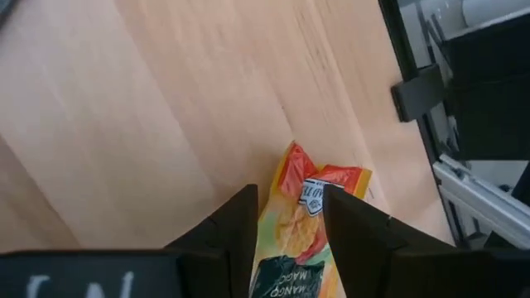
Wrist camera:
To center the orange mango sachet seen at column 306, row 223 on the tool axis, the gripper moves 0.7 centimetres right and 1.4 centimetres down.
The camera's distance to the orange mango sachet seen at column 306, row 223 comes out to 11.6 centimetres.
